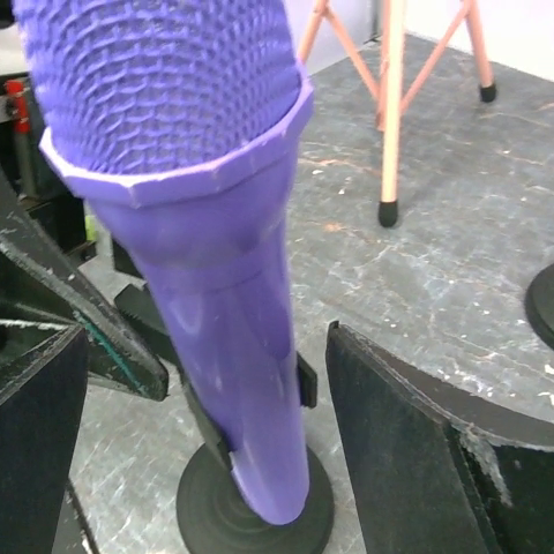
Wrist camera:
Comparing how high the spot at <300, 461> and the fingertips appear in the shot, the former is lower.
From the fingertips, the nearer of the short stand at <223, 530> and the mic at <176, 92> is the mic.
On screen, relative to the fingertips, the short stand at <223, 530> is lower.
